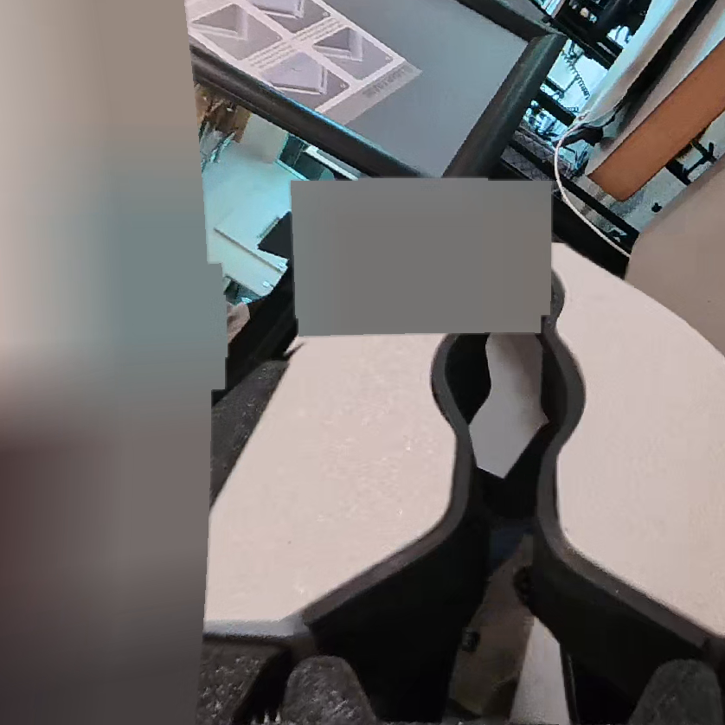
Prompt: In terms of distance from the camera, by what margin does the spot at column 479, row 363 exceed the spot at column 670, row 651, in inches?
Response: 1.6 inches

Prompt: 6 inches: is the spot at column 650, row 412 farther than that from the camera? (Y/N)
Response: N

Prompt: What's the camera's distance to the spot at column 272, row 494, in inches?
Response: 3.2 inches

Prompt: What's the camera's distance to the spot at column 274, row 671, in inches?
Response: 2.6 inches

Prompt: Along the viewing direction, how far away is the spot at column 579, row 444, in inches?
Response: 3.1 inches

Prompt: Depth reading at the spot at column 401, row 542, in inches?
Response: 2.9 inches

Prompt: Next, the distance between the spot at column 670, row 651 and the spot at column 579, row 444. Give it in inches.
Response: 1.0 inches

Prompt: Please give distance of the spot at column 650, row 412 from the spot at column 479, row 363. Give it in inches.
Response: 1.1 inches

